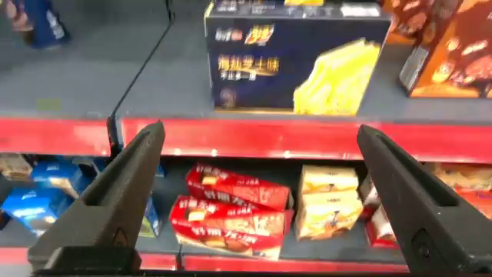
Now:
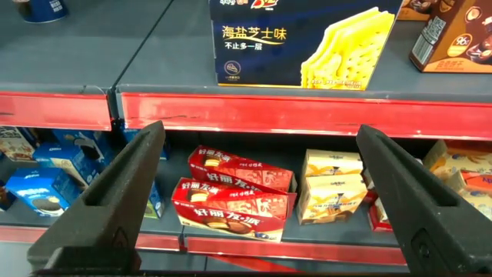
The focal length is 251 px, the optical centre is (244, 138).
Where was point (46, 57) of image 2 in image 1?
[48, 83]
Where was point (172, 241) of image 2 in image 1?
[169, 260]
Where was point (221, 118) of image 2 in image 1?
[218, 142]
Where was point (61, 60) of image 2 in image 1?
[63, 87]
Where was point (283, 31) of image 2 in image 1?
[275, 63]
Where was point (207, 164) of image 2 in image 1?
[204, 182]
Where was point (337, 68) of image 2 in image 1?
[328, 95]
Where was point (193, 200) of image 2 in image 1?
[190, 219]
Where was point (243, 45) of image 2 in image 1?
[237, 76]
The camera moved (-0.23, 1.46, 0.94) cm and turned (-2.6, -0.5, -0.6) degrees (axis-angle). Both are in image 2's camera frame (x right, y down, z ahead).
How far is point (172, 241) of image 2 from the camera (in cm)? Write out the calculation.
Same point in image 1: (169, 260)
Lens distortion: small
Without the rotation = (169, 260) rotated by (2.6, 0.5, 0.6) degrees = (172, 245)
Shift in y = 245 - 241 = 4 px, too small to triangulate
Depth: about 58.8 cm
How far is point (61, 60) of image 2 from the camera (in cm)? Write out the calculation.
Same point in image 1: (63, 87)
Lens distortion: small
Without the rotation = (63, 87) rotated by (2.6, 0.5, 0.6) degrees = (65, 73)
Shift in y = 73 - 60 = 13 px
Pixels from centre = 73 - 138 = -65 px
Depth = (focal length * move down - pixels from centre * move ahead) / shift = (251 * 1.46 - (-65) * 0.94) / 13 = (366.46 - (-61.1)) / 13 = 427.56 / 13 = 32.9 cm
